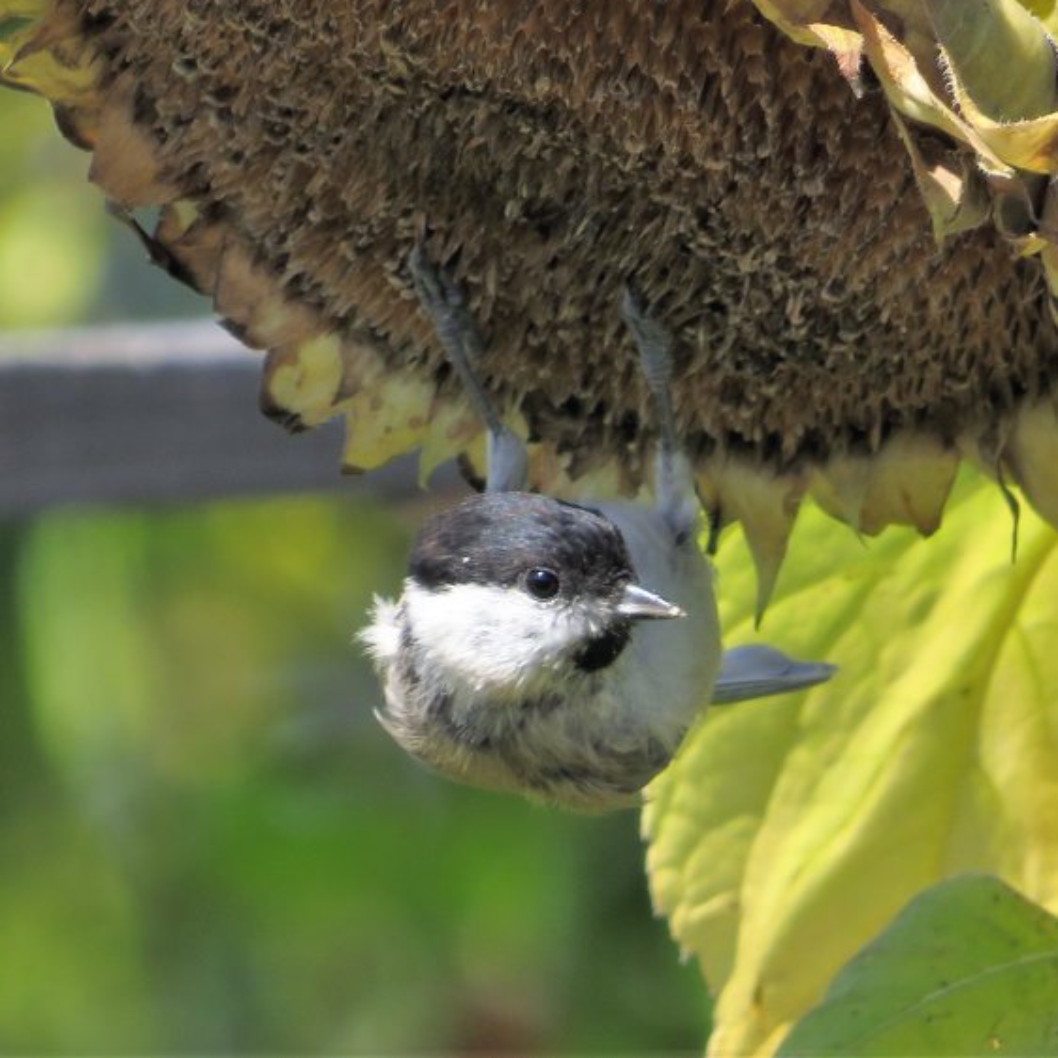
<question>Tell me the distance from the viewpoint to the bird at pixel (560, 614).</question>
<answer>Its depth is about 42.9 centimetres.</answer>
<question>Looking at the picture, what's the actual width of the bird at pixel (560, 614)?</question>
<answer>About 4.8 centimetres, judging by the image.</answer>
